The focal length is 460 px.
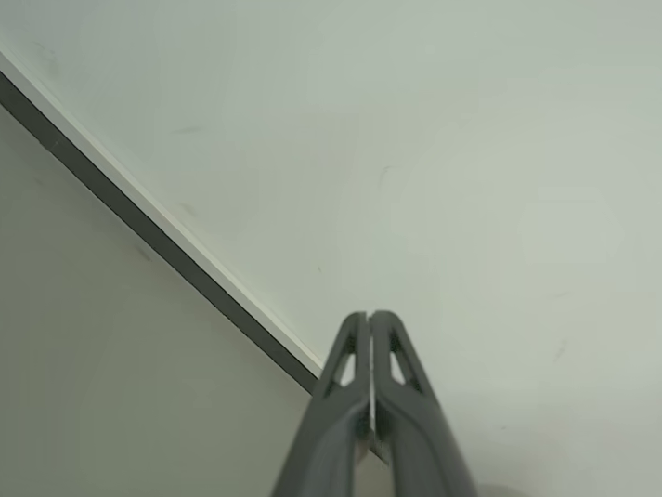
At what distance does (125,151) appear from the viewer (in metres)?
0.666

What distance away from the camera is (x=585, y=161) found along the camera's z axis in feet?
1.873

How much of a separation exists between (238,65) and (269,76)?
4.1cm

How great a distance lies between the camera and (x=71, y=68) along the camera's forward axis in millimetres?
619

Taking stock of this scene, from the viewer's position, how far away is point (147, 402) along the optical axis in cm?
58.9

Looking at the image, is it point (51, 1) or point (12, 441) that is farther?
point (51, 1)

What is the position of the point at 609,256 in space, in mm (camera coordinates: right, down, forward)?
(404, 11, 626)

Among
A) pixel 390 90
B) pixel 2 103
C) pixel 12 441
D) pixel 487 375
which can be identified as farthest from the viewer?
pixel 487 375

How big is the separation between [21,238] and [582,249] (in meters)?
0.749

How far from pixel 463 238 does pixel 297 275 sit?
0.864 feet

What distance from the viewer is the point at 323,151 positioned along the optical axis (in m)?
0.622

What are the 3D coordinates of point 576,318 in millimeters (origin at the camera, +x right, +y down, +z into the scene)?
(391, 110, 684)

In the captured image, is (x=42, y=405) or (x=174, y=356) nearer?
(x=42, y=405)

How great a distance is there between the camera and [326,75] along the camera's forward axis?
1.884ft

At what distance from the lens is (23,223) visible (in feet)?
1.947

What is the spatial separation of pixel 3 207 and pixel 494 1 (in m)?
0.633

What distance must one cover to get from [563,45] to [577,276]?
0.323 m

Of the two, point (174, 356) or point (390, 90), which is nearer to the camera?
point (390, 90)

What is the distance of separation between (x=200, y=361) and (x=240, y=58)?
43.2cm

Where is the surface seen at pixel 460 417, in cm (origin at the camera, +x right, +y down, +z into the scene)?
(25.1, 32.5, 82.6)

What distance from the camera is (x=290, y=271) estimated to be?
0.723 meters

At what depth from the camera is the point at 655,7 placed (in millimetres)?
482

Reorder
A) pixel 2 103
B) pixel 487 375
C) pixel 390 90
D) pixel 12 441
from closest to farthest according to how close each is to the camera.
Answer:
pixel 12 441
pixel 390 90
pixel 2 103
pixel 487 375
